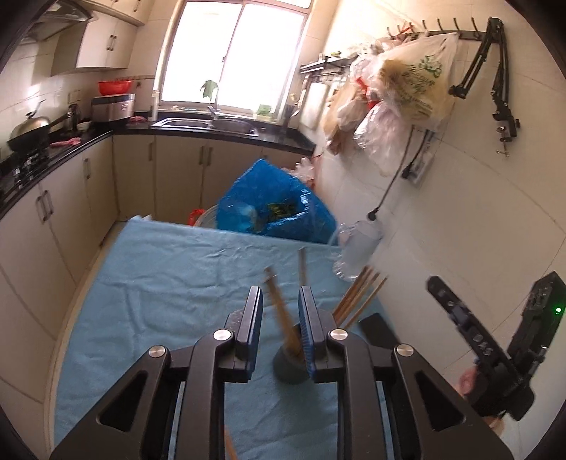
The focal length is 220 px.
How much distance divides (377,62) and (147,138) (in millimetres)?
1381

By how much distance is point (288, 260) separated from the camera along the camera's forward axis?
0.574 metres

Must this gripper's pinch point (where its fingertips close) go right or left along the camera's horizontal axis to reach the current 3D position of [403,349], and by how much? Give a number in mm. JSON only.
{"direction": "right", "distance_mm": 46}

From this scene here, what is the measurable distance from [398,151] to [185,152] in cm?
125.2

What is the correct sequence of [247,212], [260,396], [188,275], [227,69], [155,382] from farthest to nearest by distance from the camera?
[227,69] > [247,212] > [188,275] > [260,396] > [155,382]

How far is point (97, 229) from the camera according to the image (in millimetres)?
1114

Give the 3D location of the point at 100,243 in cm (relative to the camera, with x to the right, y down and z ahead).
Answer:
(-131.0, 4.7, 118.1)

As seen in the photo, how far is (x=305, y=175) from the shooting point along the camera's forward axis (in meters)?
1.244

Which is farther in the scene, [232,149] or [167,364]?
[232,149]

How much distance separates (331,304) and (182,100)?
203.6cm

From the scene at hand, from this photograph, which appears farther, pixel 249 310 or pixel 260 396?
pixel 260 396

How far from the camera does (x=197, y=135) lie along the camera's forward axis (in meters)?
1.221

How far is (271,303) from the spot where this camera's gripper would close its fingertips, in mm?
337

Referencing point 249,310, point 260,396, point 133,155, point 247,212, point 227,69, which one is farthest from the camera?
point 227,69

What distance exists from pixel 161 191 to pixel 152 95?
880mm

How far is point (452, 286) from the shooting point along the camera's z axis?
1.369 feet

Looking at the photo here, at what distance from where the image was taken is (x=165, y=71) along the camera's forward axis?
131.0 centimetres

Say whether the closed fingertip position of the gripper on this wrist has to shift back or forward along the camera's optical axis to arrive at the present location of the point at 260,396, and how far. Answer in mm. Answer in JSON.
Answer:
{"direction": "forward", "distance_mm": 154}

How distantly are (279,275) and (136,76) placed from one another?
6.759 feet

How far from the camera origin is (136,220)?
51.9 centimetres

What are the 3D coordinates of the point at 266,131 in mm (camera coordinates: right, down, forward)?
(-120, -861, 1622)

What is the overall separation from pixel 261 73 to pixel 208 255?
1797 millimetres

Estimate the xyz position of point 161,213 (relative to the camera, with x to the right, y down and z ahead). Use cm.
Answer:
(-93.4, -18.2, 151.2)

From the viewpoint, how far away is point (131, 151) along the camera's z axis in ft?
3.808

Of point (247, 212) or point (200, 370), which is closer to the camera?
point (200, 370)

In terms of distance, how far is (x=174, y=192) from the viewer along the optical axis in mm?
1433

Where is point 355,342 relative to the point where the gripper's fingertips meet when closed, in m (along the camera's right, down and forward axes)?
(0.029, 0.005, -0.058)
